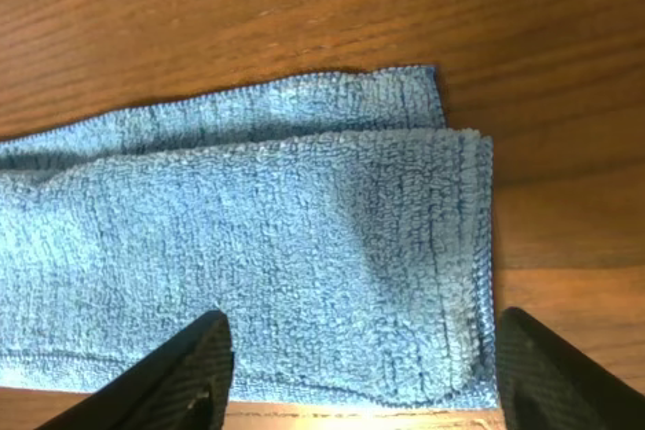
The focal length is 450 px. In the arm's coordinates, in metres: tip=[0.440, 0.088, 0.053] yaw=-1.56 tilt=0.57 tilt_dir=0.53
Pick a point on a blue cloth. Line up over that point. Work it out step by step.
Blue cloth: pixel (274, 202)
Spot straight below the gripper: (405, 298)
Error right in the image ≈ -0.048 m
Error up in the image ≈ 0.031 m
Image right, in the arm's axes = (cos(yaw), sin(yaw)) = (cos(-1.56), sin(-1.56)) = (0.011, -1.000)
Image up, in the arm's axes = (-sin(yaw), cos(yaw)) = (1.000, 0.011)
Move = error right · image right + error up · image up = -0.048 · (0.011, -1.000) + 0.031 · (1.000, 0.011) = (0.030, 0.048) m
Goal = tip + move = (0.440, 0.088) + (0.030, 0.048) = (0.470, 0.136) m
Length of the move = √(0.030² + 0.048²) = 0.057 m
Lined up already (within 0.02 m)? 0.057 ≥ 0.02, so no
